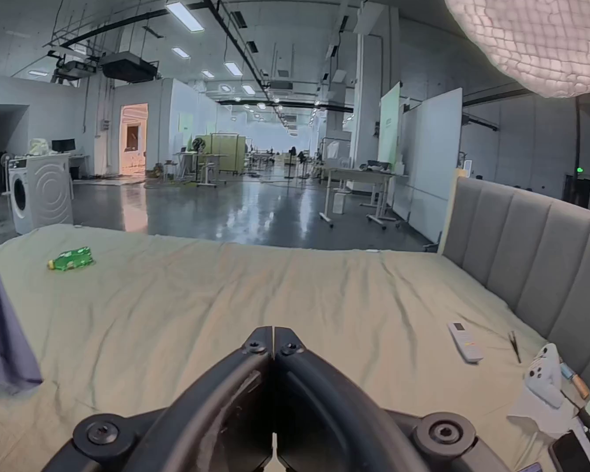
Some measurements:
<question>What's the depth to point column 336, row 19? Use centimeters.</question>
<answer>About 448.8 centimeters</answer>
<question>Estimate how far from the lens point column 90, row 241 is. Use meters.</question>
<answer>About 0.792 meters</answer>
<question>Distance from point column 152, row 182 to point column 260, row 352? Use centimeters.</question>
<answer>About 651.4 centimeters</answer>
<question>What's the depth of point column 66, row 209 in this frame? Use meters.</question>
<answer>About 1.929 meters</answer>
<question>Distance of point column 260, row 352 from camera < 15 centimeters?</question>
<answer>Yes</answer>
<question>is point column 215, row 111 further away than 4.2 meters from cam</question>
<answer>Yes</answer>
